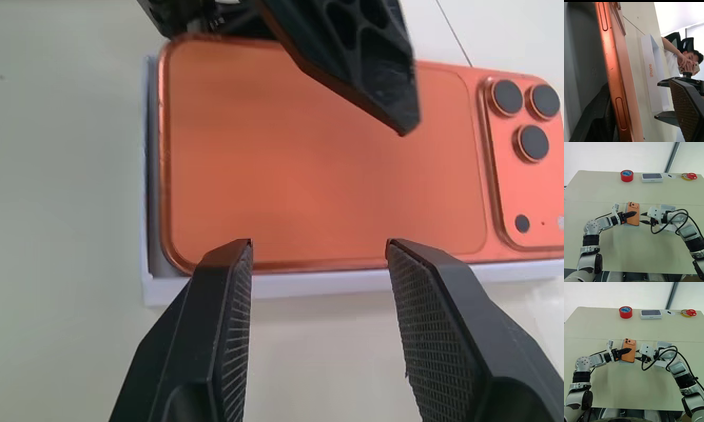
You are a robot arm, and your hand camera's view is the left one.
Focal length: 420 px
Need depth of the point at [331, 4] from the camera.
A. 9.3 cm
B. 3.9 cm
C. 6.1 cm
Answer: A
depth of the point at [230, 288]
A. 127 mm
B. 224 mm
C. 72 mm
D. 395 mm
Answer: C
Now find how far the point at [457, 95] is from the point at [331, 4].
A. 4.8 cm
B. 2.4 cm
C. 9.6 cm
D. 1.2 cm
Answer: C
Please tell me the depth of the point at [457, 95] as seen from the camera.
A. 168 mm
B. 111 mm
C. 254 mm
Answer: A
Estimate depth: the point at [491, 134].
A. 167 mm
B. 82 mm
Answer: A
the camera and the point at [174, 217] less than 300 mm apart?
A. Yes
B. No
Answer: A
